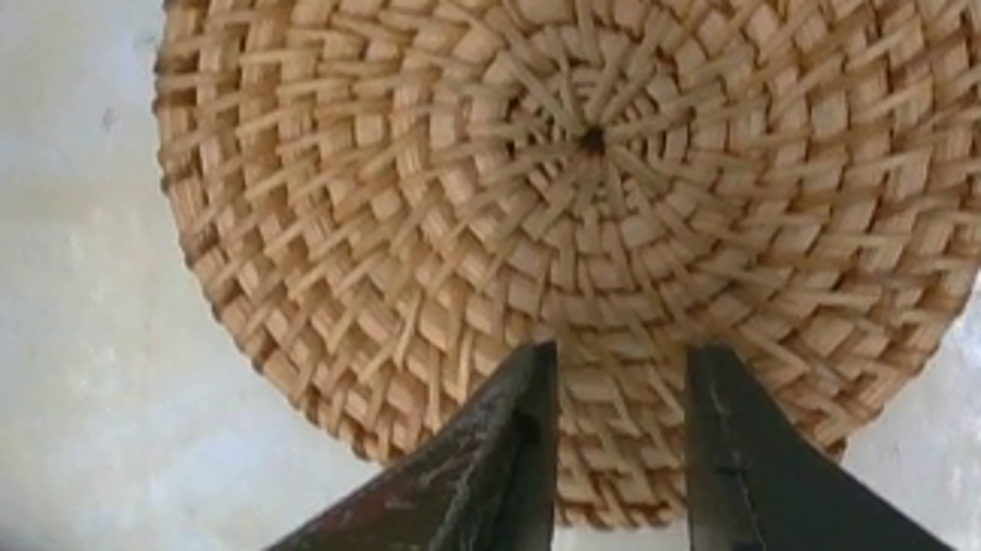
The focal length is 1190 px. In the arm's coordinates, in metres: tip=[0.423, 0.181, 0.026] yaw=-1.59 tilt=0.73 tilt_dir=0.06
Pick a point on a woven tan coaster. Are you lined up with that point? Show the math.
Woven tan coaster: pixel (591, 89)
Going straight down, the gripper lands at: (622, 358)
Offset right in the image ≈ -0.004 m
Offset up in the image ≈ 0.034 m
Image right, in the arm's axes = (cos(yaw), sin(yaw)) = (cos(-1.59), sin(-1.59)) = (-0.019, -1.000)
Image up, in the arm's axes = (-sin(yaw), cos(yaw)) = (1.000, -0.019)
Move = offset right × image right + offset up × image up = -0.004 × (-0.019, -1.000) + 0.034 × (1.000, -0.019) = (0.034, 0.003) m
Target = tip + move = (0.423, 0.181) + (0.034, 0.003) = (0.457, 0.184) m
Length of the move = √(0.034² + 0.003²) = 0.034 m
Lined up (within 0.02 m)? 0.034 ≥ 0.02, so no
